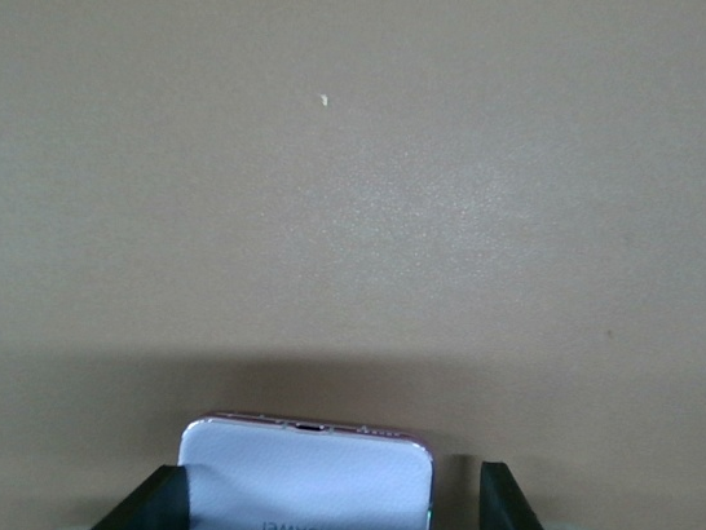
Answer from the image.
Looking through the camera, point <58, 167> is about 16.3 cm away.
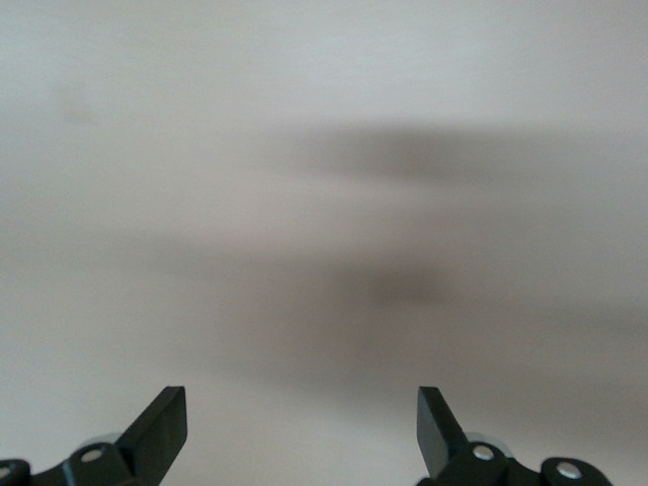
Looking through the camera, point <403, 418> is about 34.6 cm away.
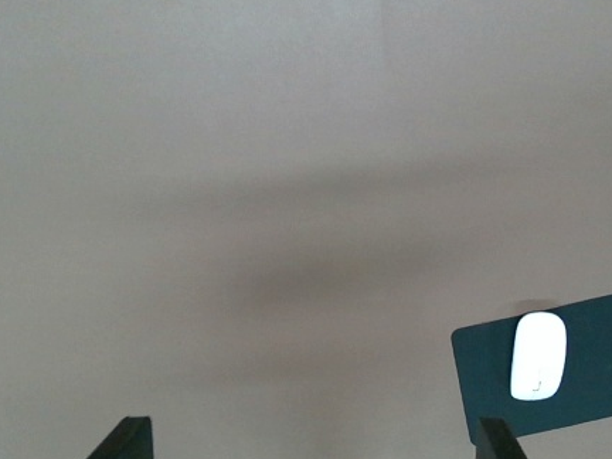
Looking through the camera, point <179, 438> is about 67.0 cm away.
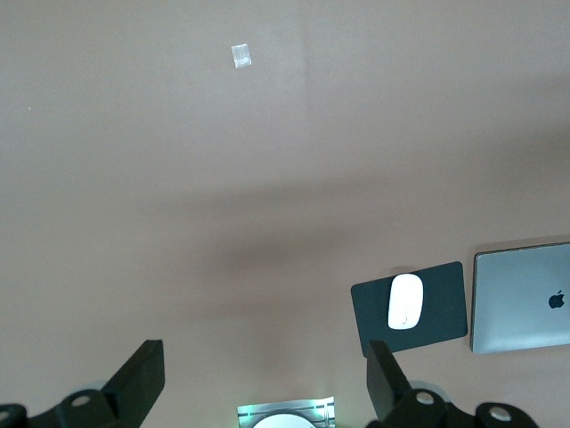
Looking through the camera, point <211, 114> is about 53.3 cm away.
